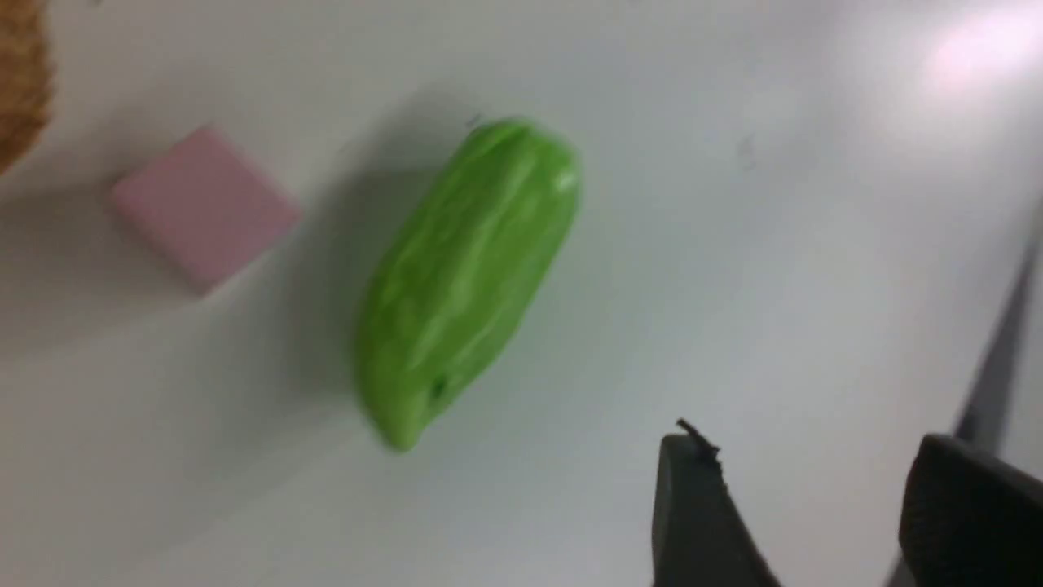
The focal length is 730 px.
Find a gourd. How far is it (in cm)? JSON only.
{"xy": [465, 272], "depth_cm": 22.0}
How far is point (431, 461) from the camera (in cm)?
26.2
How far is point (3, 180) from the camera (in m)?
0.208
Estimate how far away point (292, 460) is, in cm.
23.2
